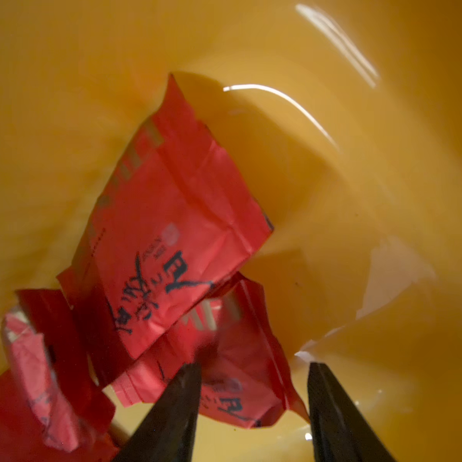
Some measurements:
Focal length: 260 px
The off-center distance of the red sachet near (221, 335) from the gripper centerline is 0.5 inches to the left.
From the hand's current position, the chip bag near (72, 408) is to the left.
